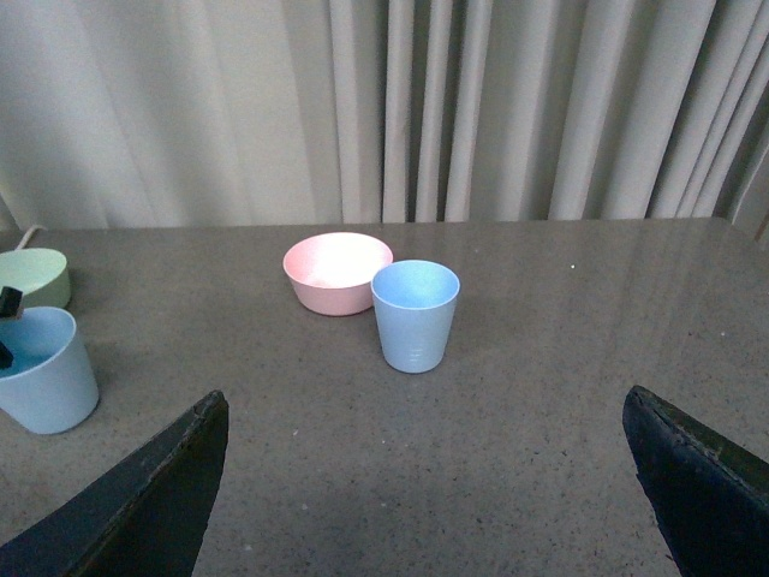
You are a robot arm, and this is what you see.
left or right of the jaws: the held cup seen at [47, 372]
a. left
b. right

a.

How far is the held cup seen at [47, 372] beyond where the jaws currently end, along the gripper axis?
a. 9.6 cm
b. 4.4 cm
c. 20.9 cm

c.

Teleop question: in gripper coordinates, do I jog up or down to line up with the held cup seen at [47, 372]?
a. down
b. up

a.

